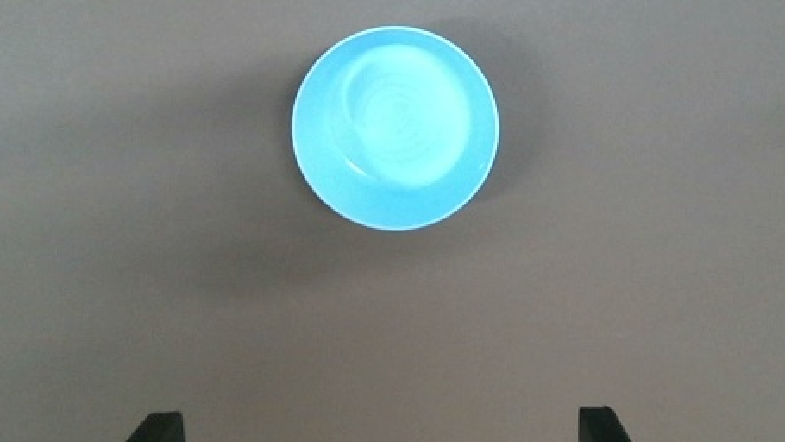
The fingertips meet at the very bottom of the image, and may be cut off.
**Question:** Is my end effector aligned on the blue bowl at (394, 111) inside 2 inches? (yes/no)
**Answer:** no

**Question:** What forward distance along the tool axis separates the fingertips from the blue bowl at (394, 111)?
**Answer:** approx. 27.2 centimeters

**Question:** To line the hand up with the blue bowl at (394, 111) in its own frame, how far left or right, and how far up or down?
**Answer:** left 0.8 centimeters, up 7.2 centimeters

